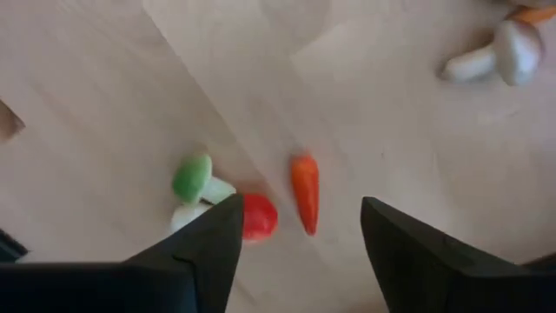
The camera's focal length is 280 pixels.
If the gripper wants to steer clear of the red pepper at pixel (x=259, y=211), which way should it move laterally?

right

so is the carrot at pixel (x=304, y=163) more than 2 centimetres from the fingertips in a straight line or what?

Yes.

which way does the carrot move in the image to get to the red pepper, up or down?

down

